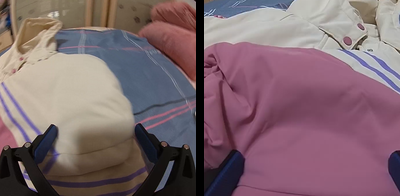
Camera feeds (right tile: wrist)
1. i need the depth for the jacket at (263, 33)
22.8 cm from the camera.
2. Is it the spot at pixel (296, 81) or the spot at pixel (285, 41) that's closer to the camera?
The spot at pixel (296, 81) is closer.
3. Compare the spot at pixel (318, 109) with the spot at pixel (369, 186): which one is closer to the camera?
The nearer one is the spot at pixel (369, 186).
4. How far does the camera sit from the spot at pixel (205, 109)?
That's 11.2 cm.
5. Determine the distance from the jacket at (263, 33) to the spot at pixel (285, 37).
About 3.2 cm apart.
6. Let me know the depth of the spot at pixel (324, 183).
Depth: 9.5 cm.
